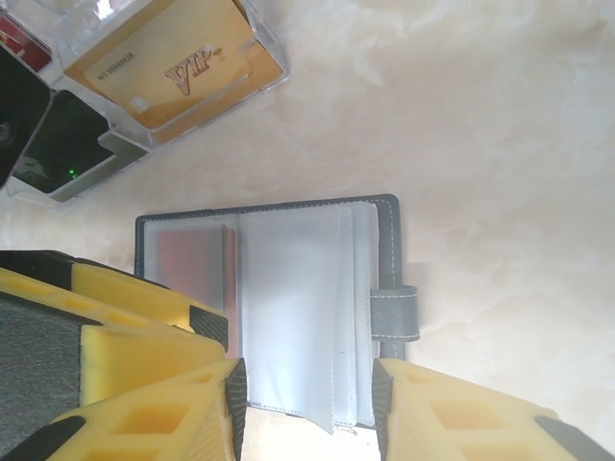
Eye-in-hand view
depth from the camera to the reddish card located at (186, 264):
20.4 cm
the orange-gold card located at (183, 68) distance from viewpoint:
19.2 cm
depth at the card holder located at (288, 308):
17.7 cm
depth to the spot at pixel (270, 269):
18.3 cm
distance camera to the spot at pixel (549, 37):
14.9 cm
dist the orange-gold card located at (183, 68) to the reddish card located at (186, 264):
10.2 cm
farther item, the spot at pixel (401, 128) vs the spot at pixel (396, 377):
The spot at pixel (401, 128)
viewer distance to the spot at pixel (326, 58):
18.9 cm
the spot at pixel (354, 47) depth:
18.3 cm
